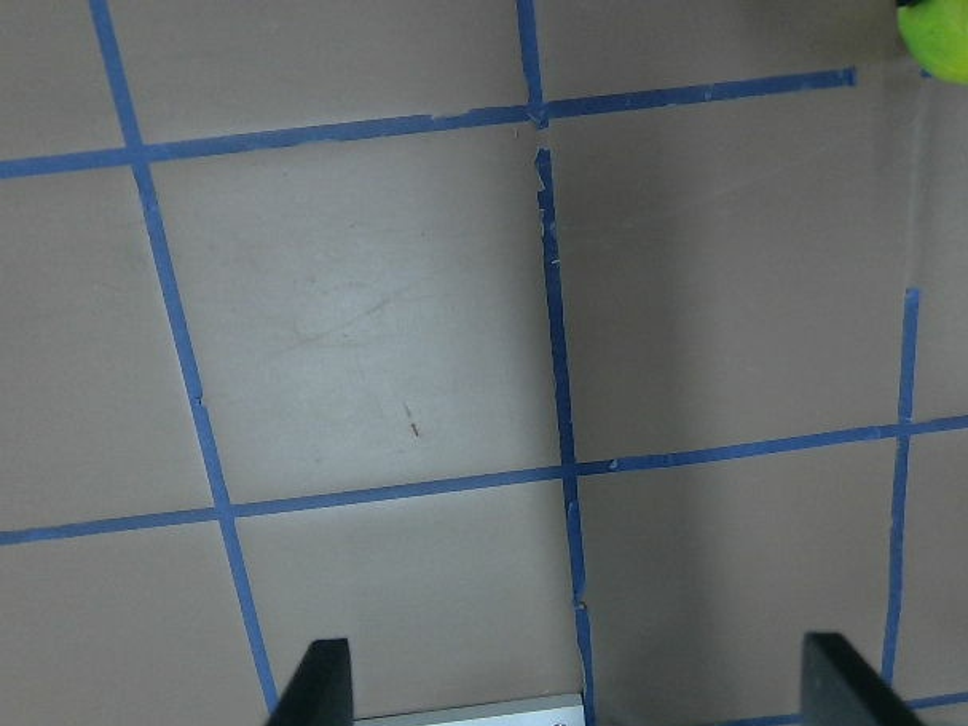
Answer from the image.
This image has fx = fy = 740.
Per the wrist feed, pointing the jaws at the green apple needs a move up.
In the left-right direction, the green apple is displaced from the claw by 21.9 centimetres to the right.
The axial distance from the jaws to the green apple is 24.8 centimetres.
